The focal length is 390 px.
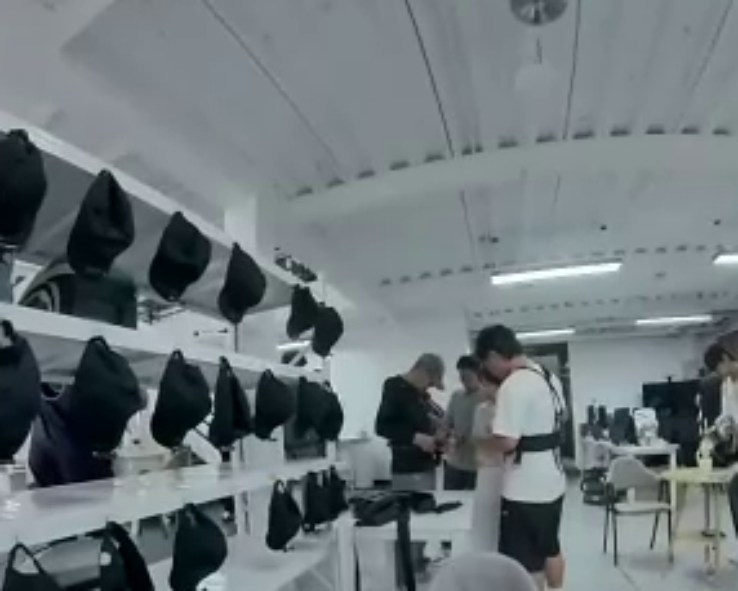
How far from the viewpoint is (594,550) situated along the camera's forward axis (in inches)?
100.88

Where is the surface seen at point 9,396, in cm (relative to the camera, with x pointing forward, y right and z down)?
(49.7, -60.7, 12.2)

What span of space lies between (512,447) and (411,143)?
1.937 metres

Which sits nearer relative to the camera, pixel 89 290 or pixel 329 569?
pixel 89 290

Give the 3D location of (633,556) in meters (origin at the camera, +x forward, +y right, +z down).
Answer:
(2.306, 2.200, 1.894)

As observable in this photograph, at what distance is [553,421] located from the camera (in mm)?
1708

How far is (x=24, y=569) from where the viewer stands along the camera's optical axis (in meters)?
0.428

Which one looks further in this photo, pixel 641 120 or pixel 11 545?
pixel 641 120

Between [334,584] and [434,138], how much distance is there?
8.770 ft

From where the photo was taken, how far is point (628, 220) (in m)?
3.320

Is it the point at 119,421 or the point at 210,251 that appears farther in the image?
the point at 210,251

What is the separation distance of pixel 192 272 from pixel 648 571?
11.033ft

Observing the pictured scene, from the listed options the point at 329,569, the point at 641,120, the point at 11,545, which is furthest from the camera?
the point at 641,120

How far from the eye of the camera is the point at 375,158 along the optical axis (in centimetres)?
270.8

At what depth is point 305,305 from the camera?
5.605ft

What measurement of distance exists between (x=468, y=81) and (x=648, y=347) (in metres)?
4.558

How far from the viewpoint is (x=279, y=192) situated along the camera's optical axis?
2.918 m

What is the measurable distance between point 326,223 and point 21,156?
9.038 ft

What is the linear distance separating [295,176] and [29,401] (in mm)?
2485

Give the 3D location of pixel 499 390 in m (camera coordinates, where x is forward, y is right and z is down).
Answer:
(1.768, 0.623, 0.426)

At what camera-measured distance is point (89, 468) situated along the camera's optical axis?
130.2 centimetres

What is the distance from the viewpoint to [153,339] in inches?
37.39

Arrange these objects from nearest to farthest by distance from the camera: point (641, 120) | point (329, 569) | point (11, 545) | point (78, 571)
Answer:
point (11, 545)
point (78, 571)
point (329, 569)
point (641, 120)
